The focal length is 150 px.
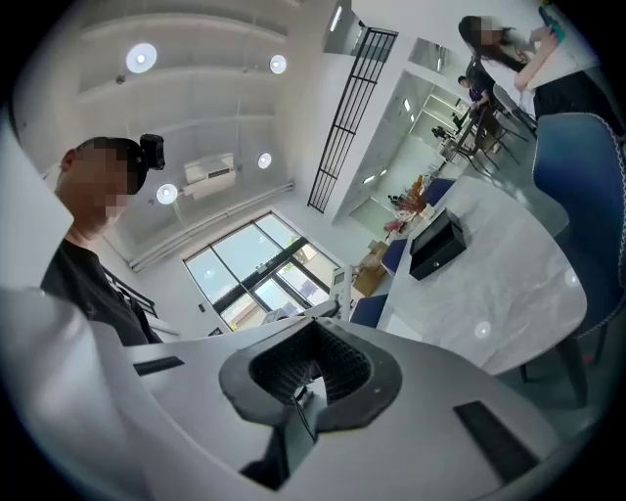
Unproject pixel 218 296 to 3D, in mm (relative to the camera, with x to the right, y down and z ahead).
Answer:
(-2430, 1254, 3234)

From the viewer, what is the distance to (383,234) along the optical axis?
210.41 inches

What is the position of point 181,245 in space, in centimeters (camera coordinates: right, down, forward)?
(-374.3, -2.7, 331.2)

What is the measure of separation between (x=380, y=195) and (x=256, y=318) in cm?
626.1

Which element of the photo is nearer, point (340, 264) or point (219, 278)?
point (219, 278)

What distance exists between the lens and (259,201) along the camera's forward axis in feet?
16.052

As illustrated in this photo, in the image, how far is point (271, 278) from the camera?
3910 millimetres

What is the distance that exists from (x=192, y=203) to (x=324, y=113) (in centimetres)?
443.8

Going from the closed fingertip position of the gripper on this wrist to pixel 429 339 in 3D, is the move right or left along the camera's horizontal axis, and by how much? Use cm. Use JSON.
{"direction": "right", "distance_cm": 29.2}

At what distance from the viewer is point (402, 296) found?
57.4 cm

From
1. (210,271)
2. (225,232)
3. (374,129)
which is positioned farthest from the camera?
(225,232)

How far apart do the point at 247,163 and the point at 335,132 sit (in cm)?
282.9

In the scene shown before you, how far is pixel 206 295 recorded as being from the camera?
3.140 metres

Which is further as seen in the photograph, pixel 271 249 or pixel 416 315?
pixel 271 249

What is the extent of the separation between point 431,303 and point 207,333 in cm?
385.1

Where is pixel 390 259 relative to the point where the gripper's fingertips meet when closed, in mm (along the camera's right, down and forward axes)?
(558, 47, 907)

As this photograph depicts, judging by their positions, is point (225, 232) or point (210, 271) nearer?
point (210, 271)

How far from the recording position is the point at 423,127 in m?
3.677

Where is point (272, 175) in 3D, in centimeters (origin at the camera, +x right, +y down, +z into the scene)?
(-164.0, -268.9, 522.6)

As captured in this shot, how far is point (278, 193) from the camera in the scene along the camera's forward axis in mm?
5355

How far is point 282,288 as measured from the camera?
3832 mm

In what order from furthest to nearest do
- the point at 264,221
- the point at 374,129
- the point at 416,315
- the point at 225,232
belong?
the point at 264,221, the point at 225,232, the point at 374,129, the point at 416,315

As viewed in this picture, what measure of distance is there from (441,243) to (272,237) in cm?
461.1

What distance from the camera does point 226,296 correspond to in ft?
10.780

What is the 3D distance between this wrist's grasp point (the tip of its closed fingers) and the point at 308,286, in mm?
4096

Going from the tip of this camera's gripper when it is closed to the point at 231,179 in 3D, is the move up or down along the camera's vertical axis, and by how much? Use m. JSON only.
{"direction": "up", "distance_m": 2.007}

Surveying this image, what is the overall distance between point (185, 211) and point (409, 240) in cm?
505.7
